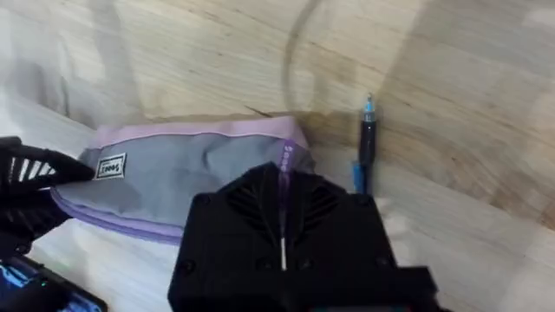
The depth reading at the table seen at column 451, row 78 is 0.207 m.
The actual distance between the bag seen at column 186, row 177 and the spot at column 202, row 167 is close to 0.013 m.
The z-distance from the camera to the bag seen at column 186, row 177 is 0.223 m.
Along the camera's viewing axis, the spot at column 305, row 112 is 0.249 m out.
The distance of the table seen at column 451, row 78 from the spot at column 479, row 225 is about 0.115 m.
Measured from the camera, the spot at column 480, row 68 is 0.199 m away.
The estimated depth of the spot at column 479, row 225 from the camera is 0.238 m.
